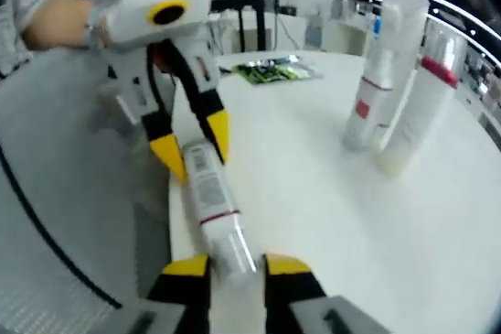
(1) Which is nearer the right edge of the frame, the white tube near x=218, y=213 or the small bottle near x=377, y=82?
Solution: the small bottle
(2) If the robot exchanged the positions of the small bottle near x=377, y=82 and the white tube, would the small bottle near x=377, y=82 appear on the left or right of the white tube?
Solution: left
